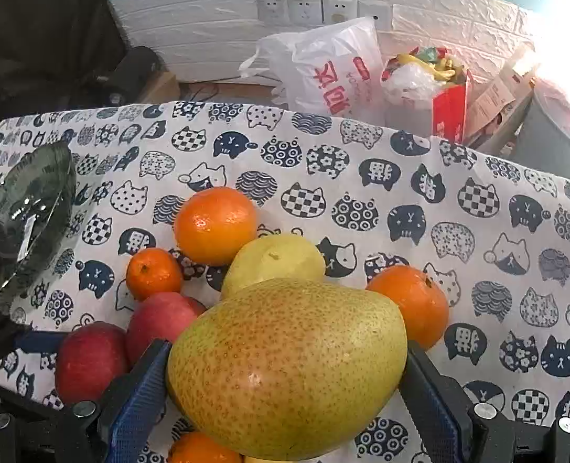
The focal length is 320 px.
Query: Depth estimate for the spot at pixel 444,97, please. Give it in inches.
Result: about 20.9 in
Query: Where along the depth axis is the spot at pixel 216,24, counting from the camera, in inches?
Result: about 30.6 in
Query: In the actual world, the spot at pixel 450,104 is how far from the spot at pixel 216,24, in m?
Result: about 0.660 m
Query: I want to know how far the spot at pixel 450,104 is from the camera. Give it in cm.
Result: about 54.7 cm
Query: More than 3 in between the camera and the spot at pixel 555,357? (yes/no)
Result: yes
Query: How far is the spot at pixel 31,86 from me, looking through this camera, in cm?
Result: about 61.9 cm
